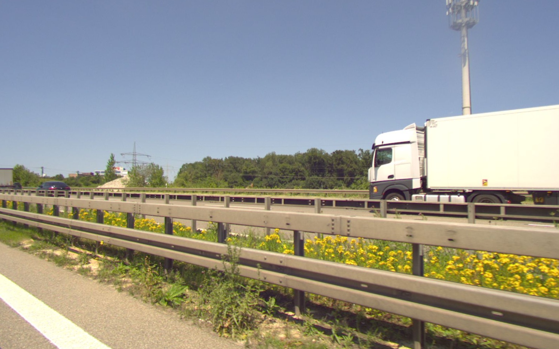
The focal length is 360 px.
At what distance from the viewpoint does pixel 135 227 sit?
32.6 feet

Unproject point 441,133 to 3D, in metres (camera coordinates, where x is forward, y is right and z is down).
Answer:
(14.83, 6.70, -1.65)

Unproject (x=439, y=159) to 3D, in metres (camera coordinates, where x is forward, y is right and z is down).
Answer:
(14.85, 6.62, -0.59)

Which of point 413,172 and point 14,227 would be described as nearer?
point 14,227

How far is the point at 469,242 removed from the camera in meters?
2.67

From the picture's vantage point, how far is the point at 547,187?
12.5 meters

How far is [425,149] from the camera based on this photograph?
15387 millimetres

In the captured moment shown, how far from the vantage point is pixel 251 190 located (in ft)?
125

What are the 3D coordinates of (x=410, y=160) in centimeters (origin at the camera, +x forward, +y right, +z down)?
(1574, 576, -59)

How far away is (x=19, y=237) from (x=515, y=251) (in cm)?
1132

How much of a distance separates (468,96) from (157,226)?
62356 millimetres

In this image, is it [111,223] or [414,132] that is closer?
[111,223]

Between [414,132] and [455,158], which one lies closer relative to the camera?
[455,158]

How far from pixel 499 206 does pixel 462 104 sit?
6289 centimetres

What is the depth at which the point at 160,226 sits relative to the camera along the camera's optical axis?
1000 centimetres

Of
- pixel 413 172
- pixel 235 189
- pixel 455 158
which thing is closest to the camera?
pixel 455 158

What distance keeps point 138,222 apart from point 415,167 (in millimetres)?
11324

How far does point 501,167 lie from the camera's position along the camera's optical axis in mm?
13455

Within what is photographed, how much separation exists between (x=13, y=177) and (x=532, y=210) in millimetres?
73971

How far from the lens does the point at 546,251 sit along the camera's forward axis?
2364mm

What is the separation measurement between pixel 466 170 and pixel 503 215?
426 inches

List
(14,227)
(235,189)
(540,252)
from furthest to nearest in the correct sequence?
(235,189) → (14,227) → (540,252)

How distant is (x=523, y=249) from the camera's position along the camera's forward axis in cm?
245
